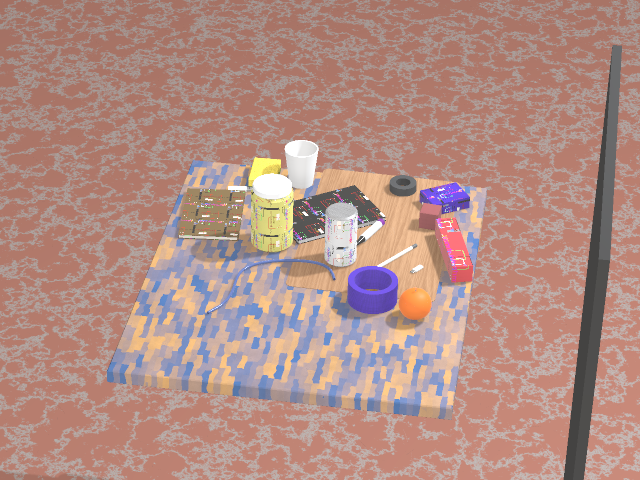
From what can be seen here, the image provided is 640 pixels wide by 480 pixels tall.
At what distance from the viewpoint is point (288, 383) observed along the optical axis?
3691 millimetres

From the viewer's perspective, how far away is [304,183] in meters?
4.264

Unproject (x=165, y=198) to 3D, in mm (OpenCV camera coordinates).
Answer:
(-467, -126, 5869)

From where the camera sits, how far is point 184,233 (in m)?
4.099

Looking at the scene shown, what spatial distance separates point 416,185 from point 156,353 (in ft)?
2.637

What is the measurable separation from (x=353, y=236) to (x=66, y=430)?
129.3cm

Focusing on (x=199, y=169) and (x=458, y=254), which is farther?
(x=199, y=169)

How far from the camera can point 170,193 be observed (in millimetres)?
5893

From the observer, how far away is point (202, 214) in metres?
4.162

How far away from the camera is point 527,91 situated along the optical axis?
6460mm

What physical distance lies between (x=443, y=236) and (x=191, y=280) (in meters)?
0.534

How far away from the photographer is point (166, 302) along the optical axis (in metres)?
3.905

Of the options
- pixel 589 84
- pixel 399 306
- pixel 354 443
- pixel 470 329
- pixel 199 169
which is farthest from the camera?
pixel 589 84

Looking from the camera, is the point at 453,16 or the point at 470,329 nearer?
the point at 470,329

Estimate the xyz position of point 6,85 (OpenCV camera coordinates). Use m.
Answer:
(-1.039, -0.512, 6.434)

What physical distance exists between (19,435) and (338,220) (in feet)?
4.492

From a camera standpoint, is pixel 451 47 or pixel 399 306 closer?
pixel 399 306

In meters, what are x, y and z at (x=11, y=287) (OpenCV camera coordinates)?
(-0.869, 0.134, 5.467)

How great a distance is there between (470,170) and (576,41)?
0.969 metres

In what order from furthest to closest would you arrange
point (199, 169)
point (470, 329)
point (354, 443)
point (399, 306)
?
point (470, 329), point (354, 443), point (199, 169), point (399, 306)

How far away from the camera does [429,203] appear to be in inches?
164.87

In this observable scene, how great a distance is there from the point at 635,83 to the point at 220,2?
1.522 metres

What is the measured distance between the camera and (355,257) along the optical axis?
4.026m
